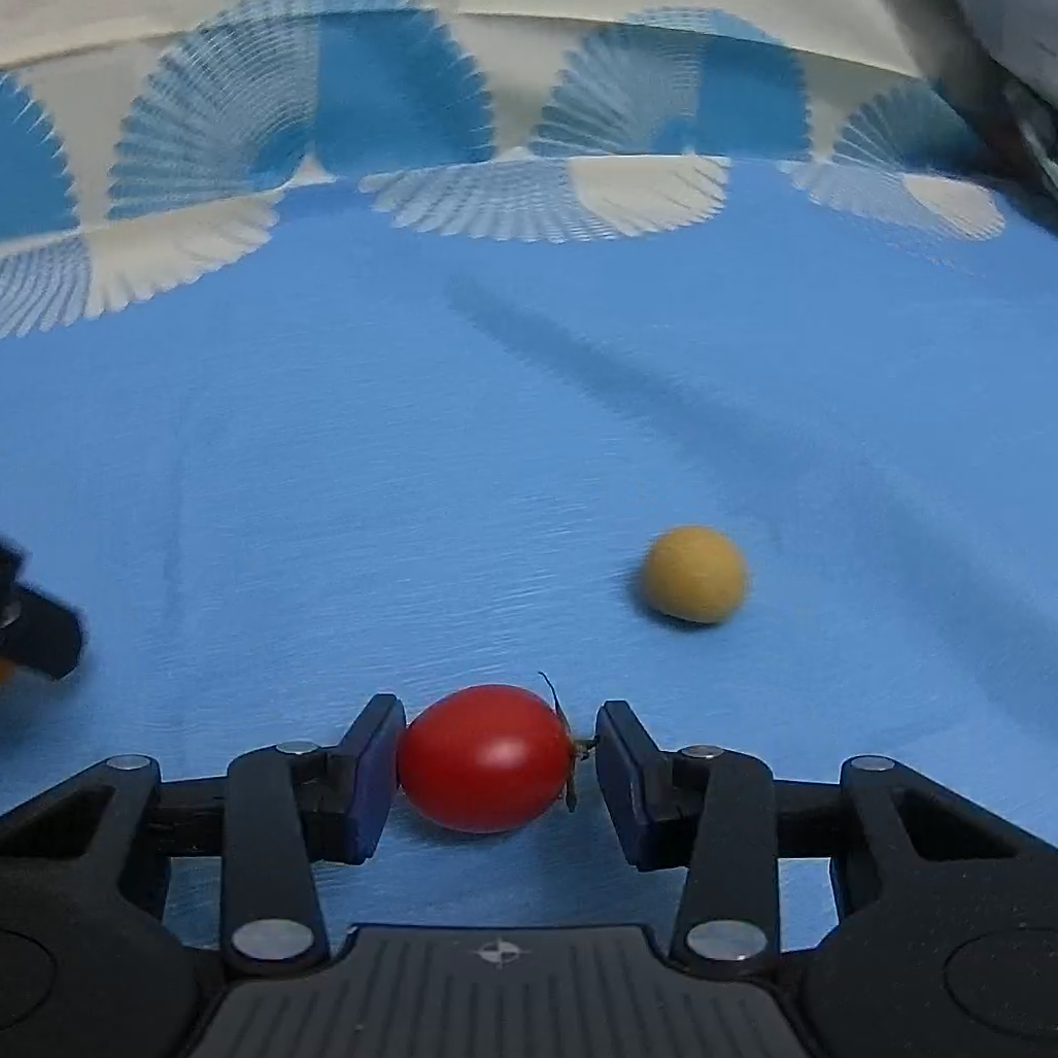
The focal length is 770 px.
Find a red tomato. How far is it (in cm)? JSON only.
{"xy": [483, 758], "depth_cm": 12.7}
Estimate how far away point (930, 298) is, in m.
0.373
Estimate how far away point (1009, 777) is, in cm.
15.8
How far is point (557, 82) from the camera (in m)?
0.488
